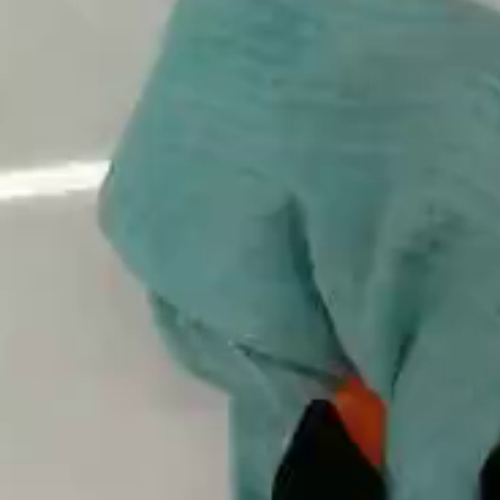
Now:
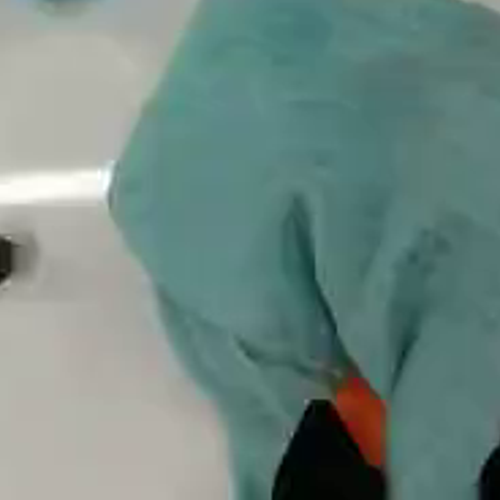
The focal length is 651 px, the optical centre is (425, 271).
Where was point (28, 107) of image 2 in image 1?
out of view
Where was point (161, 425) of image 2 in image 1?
[68, 230]
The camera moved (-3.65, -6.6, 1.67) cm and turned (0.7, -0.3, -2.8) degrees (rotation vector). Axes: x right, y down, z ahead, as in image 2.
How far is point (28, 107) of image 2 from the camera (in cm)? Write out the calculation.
Same point in image 1: out of view, so can't triangulate
Depth ~ 23.3 cm
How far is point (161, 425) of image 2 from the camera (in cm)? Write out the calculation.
Same point in image 1: (68, 230)
Lens distortion: small
Without the rotation = (68, 230) rotated by (-0.7, 0.3, 2.8) degrees = (75, 221)
Parallax in y = 221 - 425 = -204 px
Pixels from centre = 221 - 271 = -50 px
Depth = (focal length * move down - pixels from centre * move ahead) / parallax = (651 * (-6.6) - (-50) * 1.67) / (-204) = (-4296.6 - (-83.5)) / (-204) = -4213.1 / (-204) = 20.7 cm
